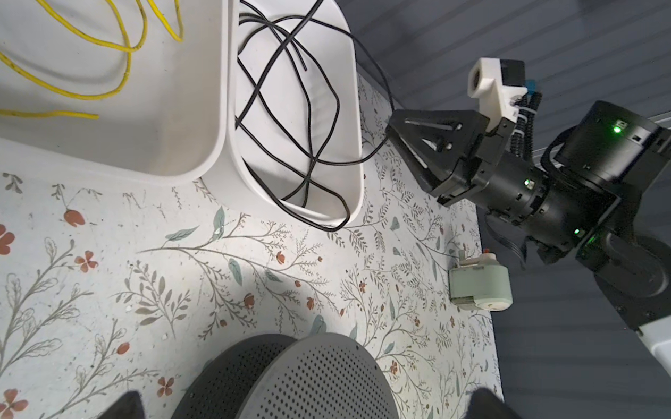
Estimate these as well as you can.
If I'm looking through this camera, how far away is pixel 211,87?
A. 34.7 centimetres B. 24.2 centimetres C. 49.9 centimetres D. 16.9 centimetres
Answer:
B. 24.2 centimetres
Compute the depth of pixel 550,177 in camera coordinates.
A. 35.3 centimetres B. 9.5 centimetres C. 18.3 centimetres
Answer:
A. 35.3 centimetres
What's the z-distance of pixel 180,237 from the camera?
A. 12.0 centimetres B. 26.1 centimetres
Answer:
B. 26.1 centimetres
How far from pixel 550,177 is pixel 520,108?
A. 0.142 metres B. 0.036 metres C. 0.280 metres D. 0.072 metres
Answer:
D. 0.072 metres
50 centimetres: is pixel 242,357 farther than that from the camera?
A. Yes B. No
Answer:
B. No
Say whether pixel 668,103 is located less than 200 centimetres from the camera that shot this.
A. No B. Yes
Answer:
B. Yes
